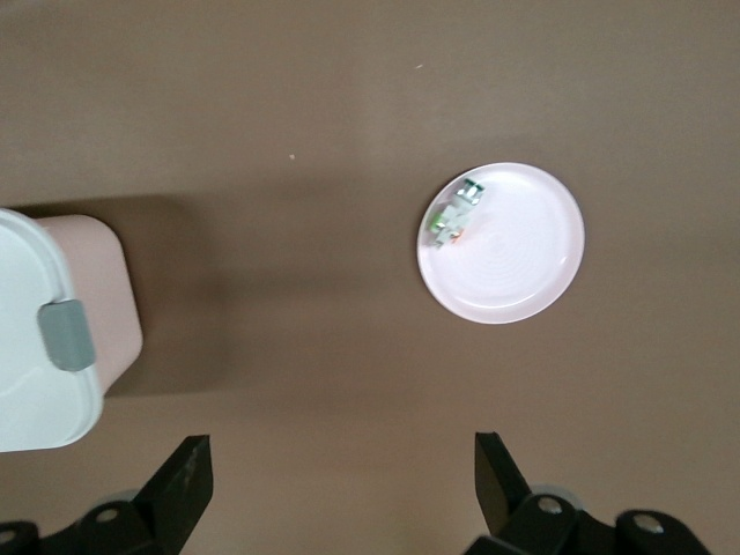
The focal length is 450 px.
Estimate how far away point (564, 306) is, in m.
0.537
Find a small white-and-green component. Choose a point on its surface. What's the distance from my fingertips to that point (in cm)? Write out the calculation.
Where the fingertips would meet: at (343, 442), depth ≈ 16.4 cm
Small white-and-green component: at (448, 224), depth ≈ 47.9 cm
Ahead = object depth - fingertip depth = 47.9 - 16.4 = 31.5 cm
Right of the fingertips ≈ 9.1 cm
Down from the fingertips ≈ -11.8 cm
Straight-line distance = √(ahead² + right² + down²) = √(31.5² + 9.1² + (-11.8)²) = 34.8 cm
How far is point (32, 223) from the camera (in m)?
0.387
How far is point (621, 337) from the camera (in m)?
0.545
